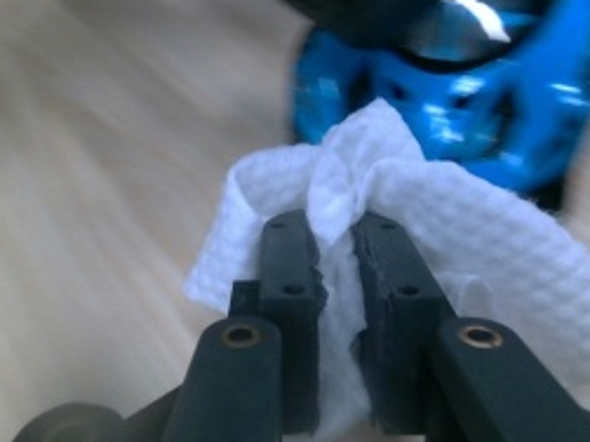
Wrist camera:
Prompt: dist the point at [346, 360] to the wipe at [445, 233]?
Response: Approx. 2.8 cm

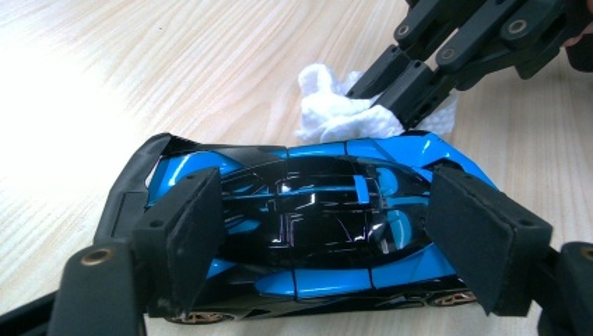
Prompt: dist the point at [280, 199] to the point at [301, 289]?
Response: Approx. 2.9 cm

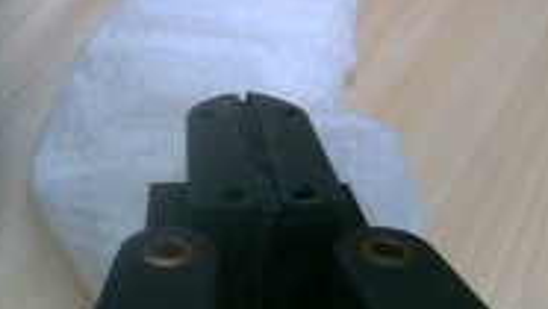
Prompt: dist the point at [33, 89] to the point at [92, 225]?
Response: Approx. 4.6 cm

